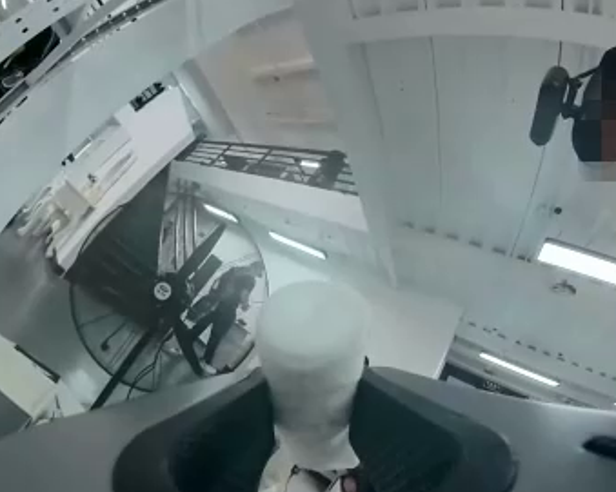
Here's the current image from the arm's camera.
[request] What distance separates pixel 129,51 from pixel 447,60, in meters?
[reply] It comes to 1.64 m.
[request] Check: pixel 129,51 nearer than 2 m to camera?
[reply] yes
[request] Give me the depth of pixel 238,15. (Unit: meters)
[reply] It's 0.93 m away.
[request] Which is nearer to us in this shot, pixel 531,318 or pixel 177,322?
[reply] Going with pixel 177,322.
[request] Pixel 487,373 or pixel 447,60: which one is farther away from the camera?
[reply] It's pixel 487,373.
[request] How far is pixel 431,287 from me, looking through this camera, in meters?
[reply] 3.35 m, roughly.
[request] how far is it pixel 177,322 to pixel 531,318
(Unit: meters)
[reply] Just about 3.53 m.
